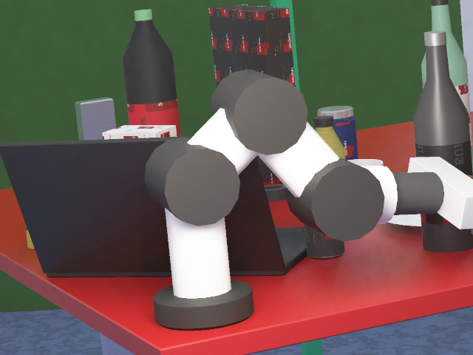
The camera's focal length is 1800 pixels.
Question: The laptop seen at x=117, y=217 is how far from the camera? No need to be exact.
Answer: 2.4 m

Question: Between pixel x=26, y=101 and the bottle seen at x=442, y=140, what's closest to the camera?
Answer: the bottle seen at x=442, y=140

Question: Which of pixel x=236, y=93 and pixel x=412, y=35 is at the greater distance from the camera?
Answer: pixel x=412, y=35

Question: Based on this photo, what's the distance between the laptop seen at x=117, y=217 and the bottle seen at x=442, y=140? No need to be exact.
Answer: 0.5 m

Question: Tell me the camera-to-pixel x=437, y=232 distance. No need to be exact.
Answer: 2.5 m

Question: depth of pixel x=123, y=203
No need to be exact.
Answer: 2.4 m

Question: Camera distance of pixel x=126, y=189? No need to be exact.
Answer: 2.4 m

